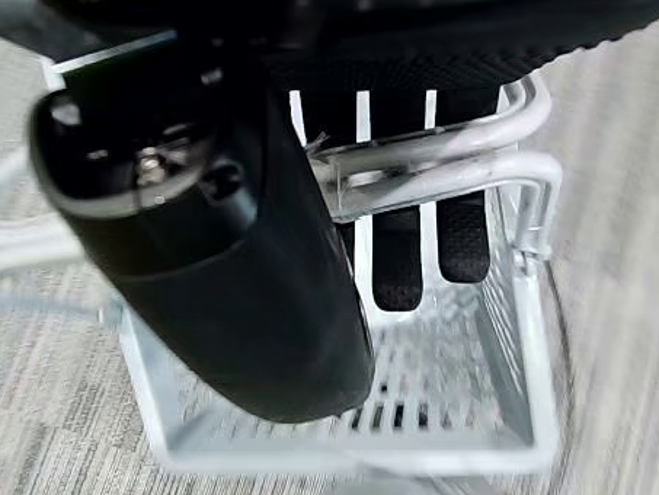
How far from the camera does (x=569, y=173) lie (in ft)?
2.024

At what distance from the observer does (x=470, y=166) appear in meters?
0.099

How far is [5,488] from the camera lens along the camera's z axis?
645mm

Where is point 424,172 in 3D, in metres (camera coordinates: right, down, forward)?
(0.022, -0.017, 0.099)

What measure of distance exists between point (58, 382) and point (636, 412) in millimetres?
795

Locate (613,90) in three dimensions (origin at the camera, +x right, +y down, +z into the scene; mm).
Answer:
(428, -236, 627)

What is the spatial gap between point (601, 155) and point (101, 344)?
77.3 cm

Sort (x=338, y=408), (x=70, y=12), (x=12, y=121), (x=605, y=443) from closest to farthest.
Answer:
(x=70, y=12) < (x=338, y=408) < (x=605, y=443) < (x=12, y=121)

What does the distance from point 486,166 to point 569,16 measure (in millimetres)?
49

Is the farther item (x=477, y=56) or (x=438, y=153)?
(x=438, y=153)

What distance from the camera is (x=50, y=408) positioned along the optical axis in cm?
65.4

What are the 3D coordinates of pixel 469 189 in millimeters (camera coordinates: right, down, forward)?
(34, -14, 105)

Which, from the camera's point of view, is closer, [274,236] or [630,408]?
[274,236]

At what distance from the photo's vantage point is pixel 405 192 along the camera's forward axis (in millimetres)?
102

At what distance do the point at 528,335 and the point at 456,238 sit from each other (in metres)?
0.201

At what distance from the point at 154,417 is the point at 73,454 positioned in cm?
46.0

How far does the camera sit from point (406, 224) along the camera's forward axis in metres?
0.121

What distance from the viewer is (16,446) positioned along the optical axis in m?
0.652

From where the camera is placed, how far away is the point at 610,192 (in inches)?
23.94

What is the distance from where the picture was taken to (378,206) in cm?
10.6

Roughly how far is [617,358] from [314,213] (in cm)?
67.2

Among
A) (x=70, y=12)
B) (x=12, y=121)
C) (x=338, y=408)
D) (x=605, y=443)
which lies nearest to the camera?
(x=70, y=12)

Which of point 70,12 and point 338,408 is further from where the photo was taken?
point 338,408
